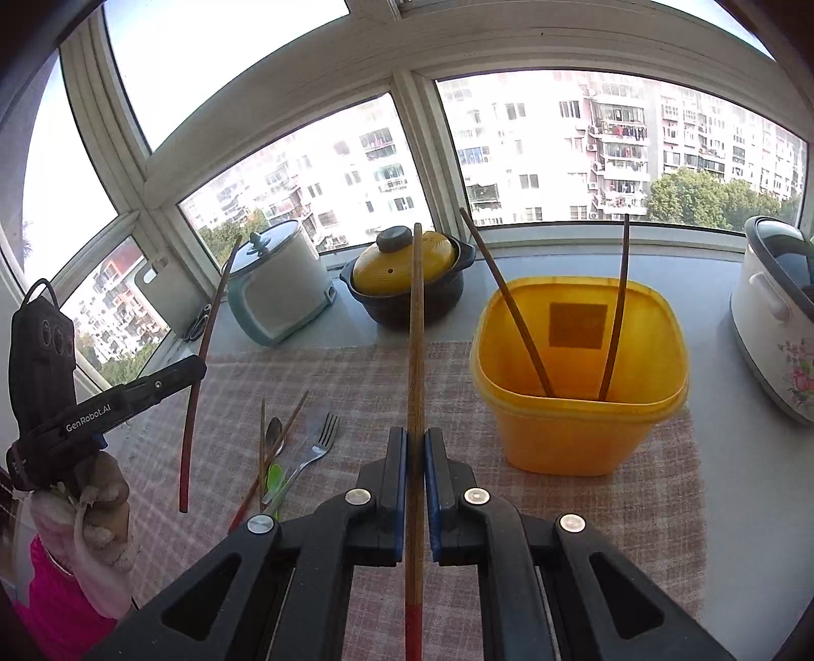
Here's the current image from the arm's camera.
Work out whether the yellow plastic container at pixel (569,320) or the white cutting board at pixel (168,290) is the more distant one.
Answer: the white cutting board
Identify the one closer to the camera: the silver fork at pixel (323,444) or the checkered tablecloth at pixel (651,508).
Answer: the checkered tablecloth
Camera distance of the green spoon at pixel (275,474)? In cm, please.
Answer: 33.0 cm
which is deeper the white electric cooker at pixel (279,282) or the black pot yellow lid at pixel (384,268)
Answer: the white electric cooker
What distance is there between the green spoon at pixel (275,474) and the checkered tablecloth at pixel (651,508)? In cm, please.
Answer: 39.9 cm
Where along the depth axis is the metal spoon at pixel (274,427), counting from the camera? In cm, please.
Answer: 37.5 cm
